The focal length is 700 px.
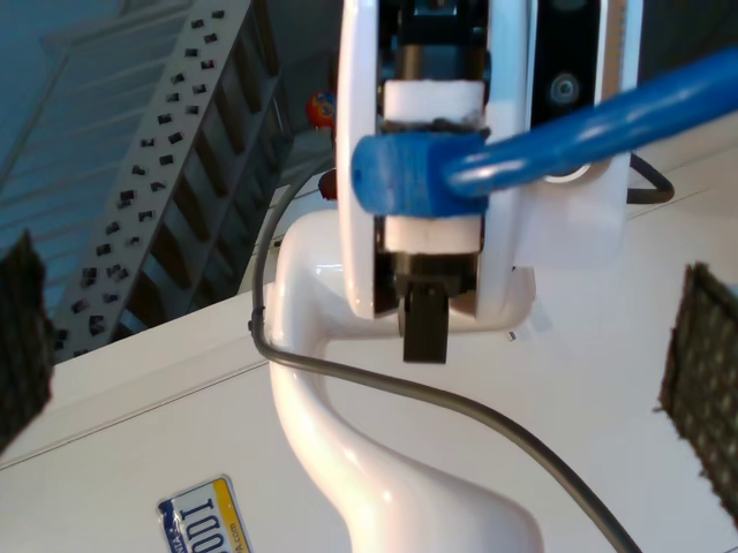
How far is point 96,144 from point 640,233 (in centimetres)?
218.5

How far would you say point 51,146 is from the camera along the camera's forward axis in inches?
109.80

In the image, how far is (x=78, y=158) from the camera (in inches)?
111.16

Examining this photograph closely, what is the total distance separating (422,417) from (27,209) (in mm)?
2098

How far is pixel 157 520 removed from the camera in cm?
129.5

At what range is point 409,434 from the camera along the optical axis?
1.371 metres

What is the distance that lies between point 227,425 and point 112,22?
6.953ft

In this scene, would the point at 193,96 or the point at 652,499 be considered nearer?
the point at 652,499

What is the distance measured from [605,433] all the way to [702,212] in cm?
56.9

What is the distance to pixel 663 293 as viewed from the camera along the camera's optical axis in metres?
1.451

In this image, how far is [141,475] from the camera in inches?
53.05

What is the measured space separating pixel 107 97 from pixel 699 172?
224.9 centimetres

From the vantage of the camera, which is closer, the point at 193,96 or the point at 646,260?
the point at 646,260

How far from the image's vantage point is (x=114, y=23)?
2.852 m

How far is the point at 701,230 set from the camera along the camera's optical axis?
1.526 m

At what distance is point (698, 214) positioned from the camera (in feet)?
5.085

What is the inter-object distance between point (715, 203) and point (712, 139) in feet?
0.629

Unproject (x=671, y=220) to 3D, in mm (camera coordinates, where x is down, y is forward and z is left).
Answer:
(-117, 1549, -644)

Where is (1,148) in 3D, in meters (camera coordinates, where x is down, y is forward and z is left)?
(-0.488, 2.736, 1.453)

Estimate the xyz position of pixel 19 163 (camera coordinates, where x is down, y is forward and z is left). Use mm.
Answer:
(-434, 2763, 1399)
